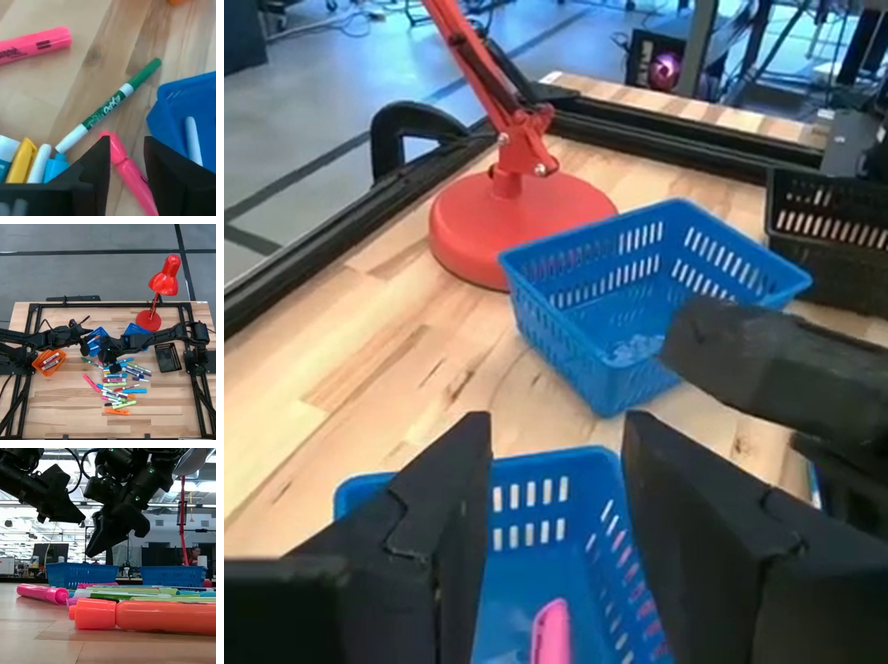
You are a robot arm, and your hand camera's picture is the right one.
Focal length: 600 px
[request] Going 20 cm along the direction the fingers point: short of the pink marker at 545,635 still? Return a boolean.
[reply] false
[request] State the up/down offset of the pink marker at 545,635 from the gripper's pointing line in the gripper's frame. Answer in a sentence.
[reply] Offset is 13.3 cm down.
